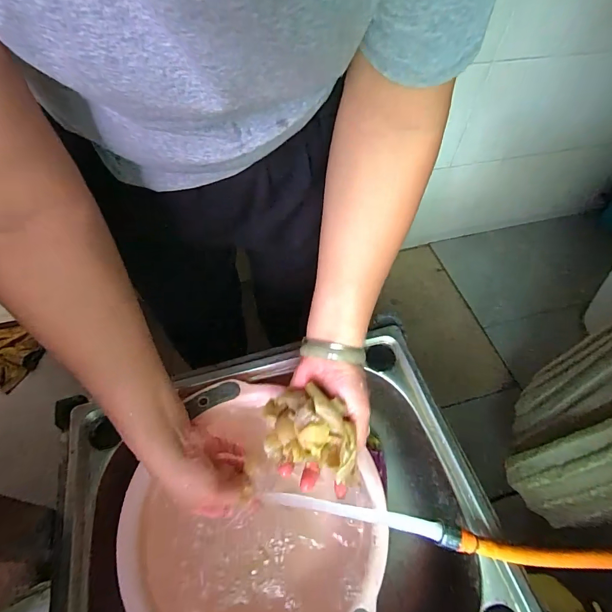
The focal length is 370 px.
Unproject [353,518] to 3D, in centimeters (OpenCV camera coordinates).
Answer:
(5.2, 23.3, 40.7)

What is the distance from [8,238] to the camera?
24.5 cm

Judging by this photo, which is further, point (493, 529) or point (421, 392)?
point (421, 392)

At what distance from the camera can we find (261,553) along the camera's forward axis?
0.38 m

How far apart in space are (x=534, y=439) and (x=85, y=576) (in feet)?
2.50

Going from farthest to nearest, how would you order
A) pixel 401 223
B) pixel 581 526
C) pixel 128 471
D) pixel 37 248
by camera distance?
pixel 581 526, pixel 128 471, pixel 401 223, pixel 37 248

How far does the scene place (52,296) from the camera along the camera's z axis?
26.9 cm

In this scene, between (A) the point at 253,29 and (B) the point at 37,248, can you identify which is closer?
(A) the point at 253,29

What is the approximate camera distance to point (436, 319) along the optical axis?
1.35 metres

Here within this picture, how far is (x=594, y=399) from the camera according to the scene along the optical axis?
60.3cm

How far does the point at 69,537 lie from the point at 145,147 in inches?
15.05

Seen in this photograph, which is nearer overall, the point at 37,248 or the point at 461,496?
the point at 37,248

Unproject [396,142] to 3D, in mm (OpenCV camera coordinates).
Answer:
(73, -131, 295)

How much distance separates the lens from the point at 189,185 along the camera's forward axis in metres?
0.42

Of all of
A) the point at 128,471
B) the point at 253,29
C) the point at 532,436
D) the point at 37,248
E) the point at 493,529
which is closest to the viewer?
the point at 253,29

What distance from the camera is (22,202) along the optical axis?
9.54 inches

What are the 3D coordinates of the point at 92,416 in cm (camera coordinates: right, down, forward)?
(-25.1, 13.0, 43.6)

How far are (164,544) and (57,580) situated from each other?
0.10 meters

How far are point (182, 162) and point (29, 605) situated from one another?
48.8 centimetres

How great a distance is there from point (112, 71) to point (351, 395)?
1.030 ft

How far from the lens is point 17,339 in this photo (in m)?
1.16

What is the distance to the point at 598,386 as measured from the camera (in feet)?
1.99

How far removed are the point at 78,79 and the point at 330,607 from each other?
464 mm
